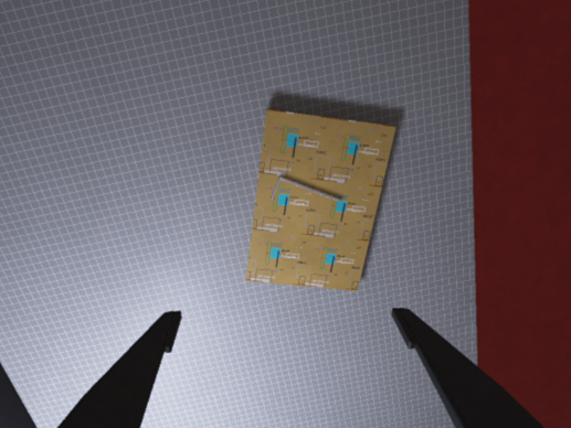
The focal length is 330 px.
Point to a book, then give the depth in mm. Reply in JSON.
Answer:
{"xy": [306, 218], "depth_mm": 408}

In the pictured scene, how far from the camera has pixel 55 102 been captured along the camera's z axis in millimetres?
346

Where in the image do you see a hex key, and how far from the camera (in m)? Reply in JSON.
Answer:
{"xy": [303, 186], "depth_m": 0.390}

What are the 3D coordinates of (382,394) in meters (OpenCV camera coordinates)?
(0.147, 0.276, 0.533)

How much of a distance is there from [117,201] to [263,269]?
0.198 metres

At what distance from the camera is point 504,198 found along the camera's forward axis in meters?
1.262

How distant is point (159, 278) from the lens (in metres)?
0.431

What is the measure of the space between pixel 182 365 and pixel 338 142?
14.93 inches

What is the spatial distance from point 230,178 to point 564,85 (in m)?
1.309

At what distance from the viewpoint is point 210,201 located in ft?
1.317

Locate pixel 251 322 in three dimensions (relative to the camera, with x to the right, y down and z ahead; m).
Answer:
(-0.049, 0.150, 0.467)

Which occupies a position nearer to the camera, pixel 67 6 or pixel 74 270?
pixel 67 6

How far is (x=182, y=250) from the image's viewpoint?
0.420m

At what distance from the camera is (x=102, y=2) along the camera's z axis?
1.044 ft

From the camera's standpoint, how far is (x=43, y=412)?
1.598 ft

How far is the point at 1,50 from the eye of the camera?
0.323m

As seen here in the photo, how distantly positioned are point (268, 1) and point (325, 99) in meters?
0.118
